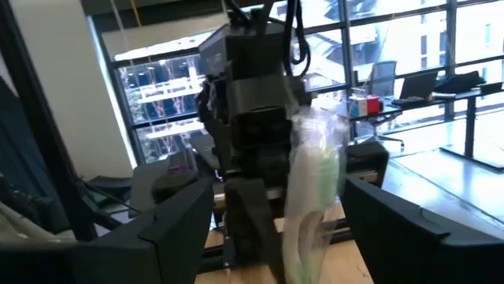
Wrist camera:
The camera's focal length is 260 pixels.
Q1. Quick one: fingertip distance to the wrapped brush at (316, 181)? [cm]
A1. 1.6 cm away.

